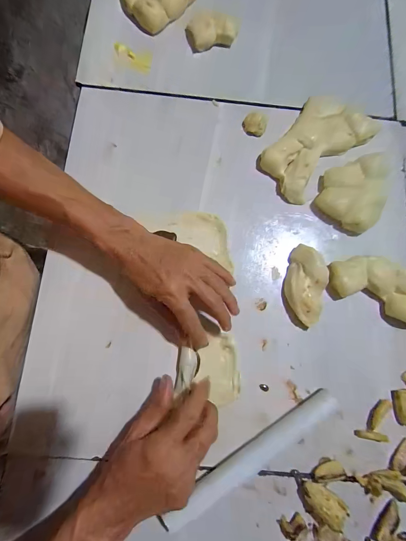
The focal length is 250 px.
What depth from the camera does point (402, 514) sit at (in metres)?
0.289

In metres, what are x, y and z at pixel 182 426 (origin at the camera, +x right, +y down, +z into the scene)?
(-0.020, 0.154, 0.251)

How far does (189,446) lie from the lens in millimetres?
240

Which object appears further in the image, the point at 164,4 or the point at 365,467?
the point at 164,4

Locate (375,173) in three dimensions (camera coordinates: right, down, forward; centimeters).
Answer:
(24.5, -13.8, 36.3)

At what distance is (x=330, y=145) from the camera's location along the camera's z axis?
14.42 inches

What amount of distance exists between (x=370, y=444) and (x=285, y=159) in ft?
1.244

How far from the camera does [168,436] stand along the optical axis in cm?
24.5

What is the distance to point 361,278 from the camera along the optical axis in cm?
32.7

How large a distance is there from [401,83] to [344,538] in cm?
68.5

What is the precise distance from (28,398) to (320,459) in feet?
1.157

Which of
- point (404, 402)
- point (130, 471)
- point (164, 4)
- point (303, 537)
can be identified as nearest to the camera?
point (130, 471)

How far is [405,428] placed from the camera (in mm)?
305

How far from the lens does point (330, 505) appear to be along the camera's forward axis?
0.272 metres

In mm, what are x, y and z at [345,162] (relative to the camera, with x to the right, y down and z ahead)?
(208, -159, 374)

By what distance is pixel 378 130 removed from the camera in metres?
0.381

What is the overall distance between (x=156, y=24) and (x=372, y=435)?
2.190ft

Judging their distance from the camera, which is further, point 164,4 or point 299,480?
point 164,4

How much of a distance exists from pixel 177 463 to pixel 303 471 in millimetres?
164

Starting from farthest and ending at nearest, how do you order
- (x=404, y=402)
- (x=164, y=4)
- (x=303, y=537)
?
(x=164, y=4) → (x=404, y=402) → (x=303, y=537)

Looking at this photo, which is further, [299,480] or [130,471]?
[299,480]

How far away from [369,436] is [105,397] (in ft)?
1.070

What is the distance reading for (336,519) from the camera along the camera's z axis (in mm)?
267
